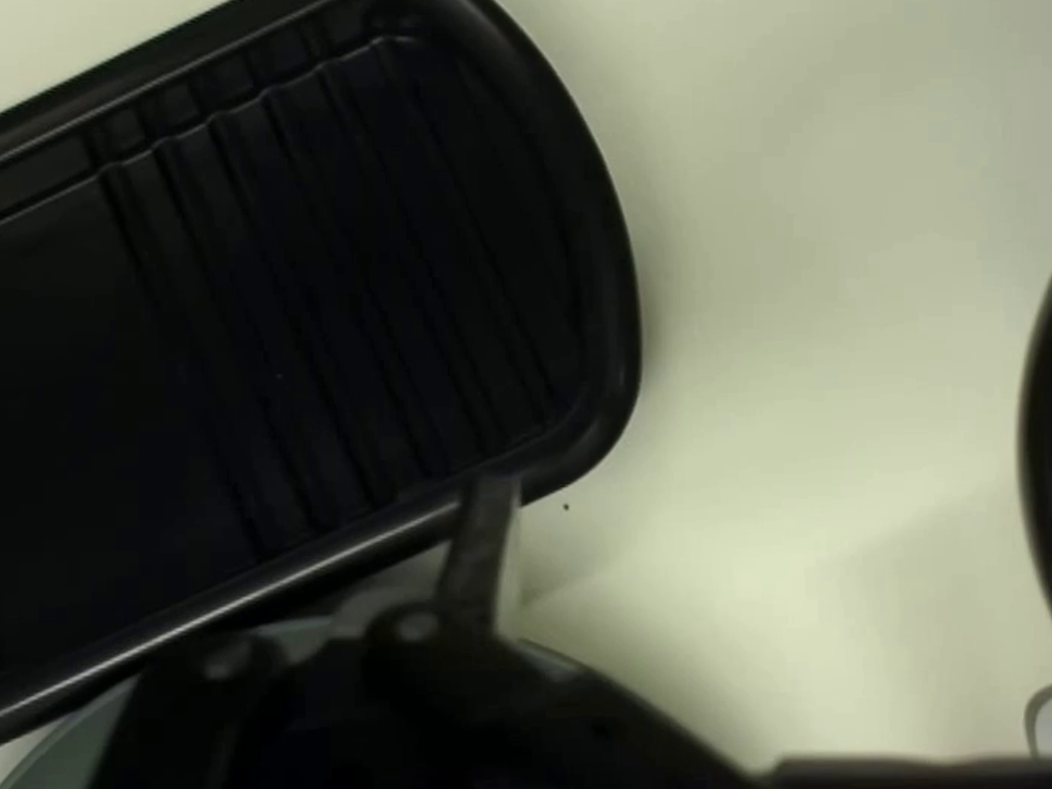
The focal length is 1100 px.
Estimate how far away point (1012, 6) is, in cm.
30.3
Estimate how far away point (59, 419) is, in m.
0.32
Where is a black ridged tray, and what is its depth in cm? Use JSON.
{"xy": [162, 283], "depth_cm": 31.8}
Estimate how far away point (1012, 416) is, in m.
0.30
